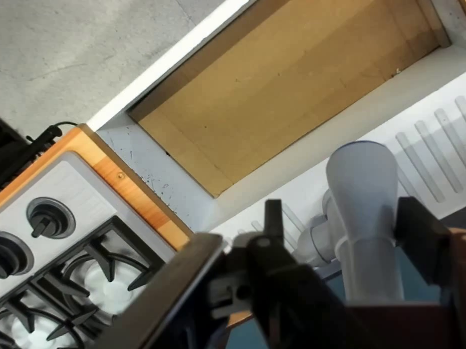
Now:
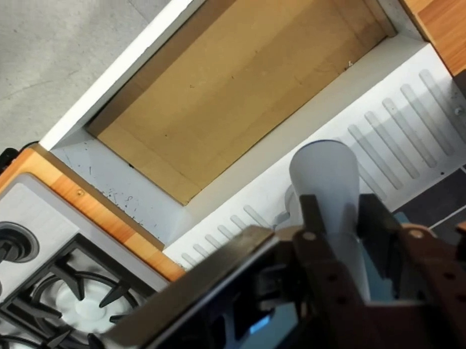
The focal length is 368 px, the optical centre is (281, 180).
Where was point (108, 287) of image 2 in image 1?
[138, 271]
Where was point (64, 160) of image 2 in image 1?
[108, 143]
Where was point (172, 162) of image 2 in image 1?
[208, 154]
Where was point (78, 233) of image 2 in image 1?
[115, 215]
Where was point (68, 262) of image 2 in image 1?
[102, 243]
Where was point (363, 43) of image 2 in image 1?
[413, 51]
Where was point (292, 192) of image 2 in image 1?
[330, 196]
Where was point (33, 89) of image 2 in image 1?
[68, 70]
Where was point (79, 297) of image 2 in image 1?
[109, 278]
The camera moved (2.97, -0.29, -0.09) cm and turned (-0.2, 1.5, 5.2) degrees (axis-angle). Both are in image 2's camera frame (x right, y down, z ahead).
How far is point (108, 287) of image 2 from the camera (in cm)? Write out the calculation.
Match in image 1: (138, 271)
Lens distortion: small
Corrected for the turn = (138, 271) rotated by (0.2, -1.5, -5.2) degrees = (136, 284)
Shift in x = 136 - 108 = 28 px
Pixels from centre = 136 - 281 = -145 px
Depth = (focal length * move right - pixels from centre * move ahead) / shift = (368 * 2.97 - (-145) * (-0.09)) / 28 = (1092.96 - 13.05) / 28 = 1079.91 / 28 = 38.6 cm
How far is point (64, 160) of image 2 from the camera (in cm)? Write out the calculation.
Match in image 1: (108, 143)
Lens distortion: small
Corrected for the turn = (108, 143) rotated by (0.2, -1.5, -5.2) degrees = (93, 158)
Shift in x = 93 - 64 = 29 px
Pixels from centre = 93 - 281 = -188 px
Depth = (focal length * move right - pixels from centre * move ahead) / shift = (368 * 2.97 - (-188) * (-0.09)) / 29 = (1092.96 - 16.92) / 29 = 1076.04 / 29 = 37.1 cm
